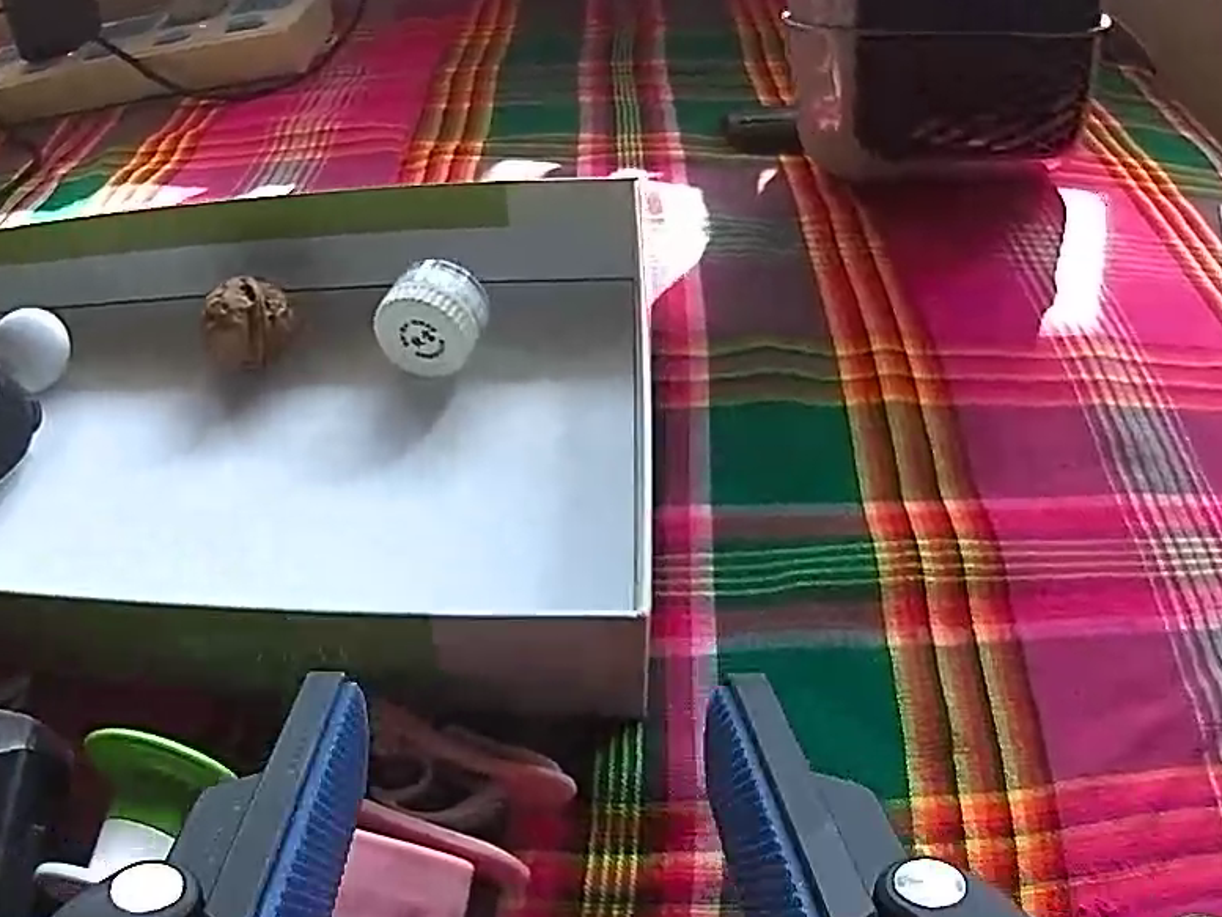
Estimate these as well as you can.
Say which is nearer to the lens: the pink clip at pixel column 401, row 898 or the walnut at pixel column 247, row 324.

pink clip

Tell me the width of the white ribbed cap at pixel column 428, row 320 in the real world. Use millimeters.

27

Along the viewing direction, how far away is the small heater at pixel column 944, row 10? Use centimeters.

26.4

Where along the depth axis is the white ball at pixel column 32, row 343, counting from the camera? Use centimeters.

26.1

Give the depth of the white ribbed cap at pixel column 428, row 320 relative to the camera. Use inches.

9.6

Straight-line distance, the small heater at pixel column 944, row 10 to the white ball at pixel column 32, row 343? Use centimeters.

30.0

